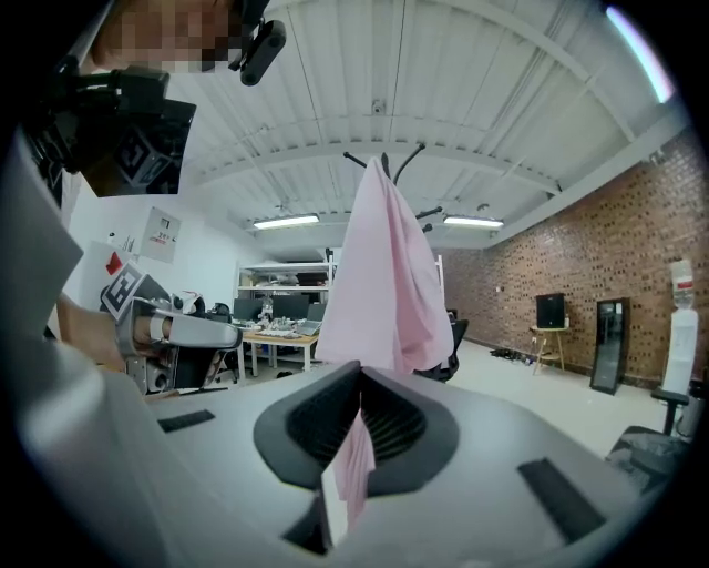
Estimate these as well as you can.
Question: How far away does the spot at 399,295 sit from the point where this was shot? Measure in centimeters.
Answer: 27 cm

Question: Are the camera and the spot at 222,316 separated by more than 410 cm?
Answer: no

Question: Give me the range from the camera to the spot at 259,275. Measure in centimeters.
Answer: 337 cm

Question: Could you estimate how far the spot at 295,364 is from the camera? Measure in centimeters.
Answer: 265 cm

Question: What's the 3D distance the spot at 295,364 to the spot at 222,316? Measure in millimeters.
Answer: 1482 mm

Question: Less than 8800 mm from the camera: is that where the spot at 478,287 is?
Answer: yes

